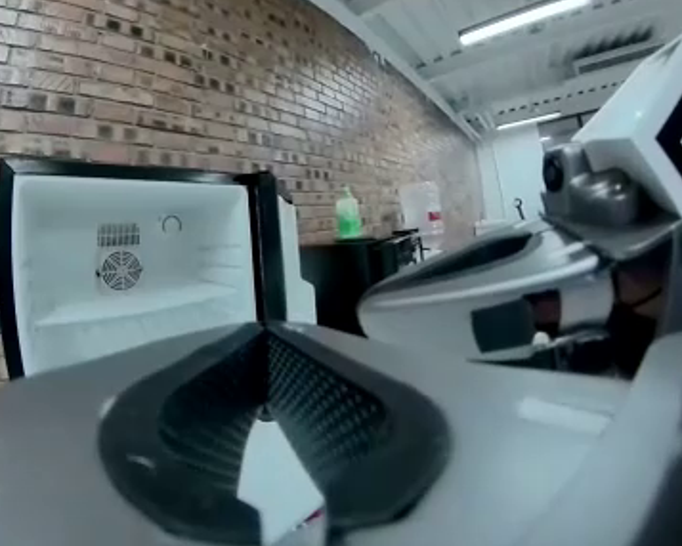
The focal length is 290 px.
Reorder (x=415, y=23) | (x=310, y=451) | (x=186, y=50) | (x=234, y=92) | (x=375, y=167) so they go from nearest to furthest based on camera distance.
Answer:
1. (x=310, y=451)
2. (x=186, y=50)
3. (x=234, y=92)
4. (x=375, y=167)
5. (x=415, y=23)

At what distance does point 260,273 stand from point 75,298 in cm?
36.3

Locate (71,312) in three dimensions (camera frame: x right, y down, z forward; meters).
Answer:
(-0.391, 0.090, 0.328)

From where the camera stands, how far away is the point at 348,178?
60.18 inches

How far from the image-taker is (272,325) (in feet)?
0.361

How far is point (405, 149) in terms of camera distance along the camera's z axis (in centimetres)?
229.2

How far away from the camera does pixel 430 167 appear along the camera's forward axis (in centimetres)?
286.8

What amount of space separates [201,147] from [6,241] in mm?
701

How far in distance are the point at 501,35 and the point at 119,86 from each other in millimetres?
3811

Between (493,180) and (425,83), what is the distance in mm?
3048

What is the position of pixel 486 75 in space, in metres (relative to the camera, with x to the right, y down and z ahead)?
(2.211, -2.537, 3.412)

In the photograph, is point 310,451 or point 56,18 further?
point 56,18

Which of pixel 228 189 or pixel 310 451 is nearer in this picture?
pixel 310 451

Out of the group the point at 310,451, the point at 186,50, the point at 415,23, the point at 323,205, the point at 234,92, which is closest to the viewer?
the point at 310,451

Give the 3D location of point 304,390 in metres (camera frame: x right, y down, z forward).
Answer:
(-0.011, 0.039, 0.097)

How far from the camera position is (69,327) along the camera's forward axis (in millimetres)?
411

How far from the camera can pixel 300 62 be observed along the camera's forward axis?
1168 millimetres

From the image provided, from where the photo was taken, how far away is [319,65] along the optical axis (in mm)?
1303

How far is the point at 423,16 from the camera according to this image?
2.070 metres

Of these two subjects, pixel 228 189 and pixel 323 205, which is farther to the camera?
pixel 323 205

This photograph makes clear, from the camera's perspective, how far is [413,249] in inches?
43.56

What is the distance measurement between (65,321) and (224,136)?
2.583 feet

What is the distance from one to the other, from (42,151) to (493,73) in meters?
4.794
